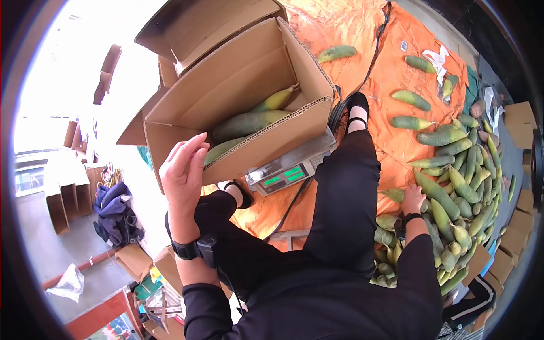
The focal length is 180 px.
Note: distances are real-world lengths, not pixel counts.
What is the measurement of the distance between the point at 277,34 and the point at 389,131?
1.885ft

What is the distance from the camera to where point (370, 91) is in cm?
61.8

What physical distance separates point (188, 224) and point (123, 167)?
4.722 feet

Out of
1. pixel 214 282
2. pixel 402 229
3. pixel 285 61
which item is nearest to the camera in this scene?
pixel 214 282

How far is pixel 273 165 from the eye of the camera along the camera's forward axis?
599mm

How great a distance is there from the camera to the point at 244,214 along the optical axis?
75.1cm

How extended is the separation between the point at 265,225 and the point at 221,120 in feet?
1.560

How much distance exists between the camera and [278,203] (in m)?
0.701

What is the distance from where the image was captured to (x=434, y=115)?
0.553m

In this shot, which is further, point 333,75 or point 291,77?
point 333,75

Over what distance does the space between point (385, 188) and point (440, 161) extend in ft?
0.963

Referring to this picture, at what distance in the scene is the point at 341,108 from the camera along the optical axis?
0.623 meters

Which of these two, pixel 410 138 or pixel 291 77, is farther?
pixel 410 138

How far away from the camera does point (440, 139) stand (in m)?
0.501

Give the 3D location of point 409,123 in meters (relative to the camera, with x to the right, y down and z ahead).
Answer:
(0.527, -0.188, 0.552)

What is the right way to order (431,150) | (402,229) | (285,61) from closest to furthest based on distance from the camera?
(285,61), (402,229), (431,150)

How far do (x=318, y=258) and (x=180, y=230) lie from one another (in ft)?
0.970

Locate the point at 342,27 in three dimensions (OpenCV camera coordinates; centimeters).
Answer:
(29.7, -68.3, 59.2)

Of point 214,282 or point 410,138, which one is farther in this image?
point 410,138

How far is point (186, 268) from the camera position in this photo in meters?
0.248

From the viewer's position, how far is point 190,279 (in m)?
0.254

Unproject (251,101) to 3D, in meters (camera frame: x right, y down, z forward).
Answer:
(-0.083, -0.199, 0.474)

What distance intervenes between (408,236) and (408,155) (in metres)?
0.409
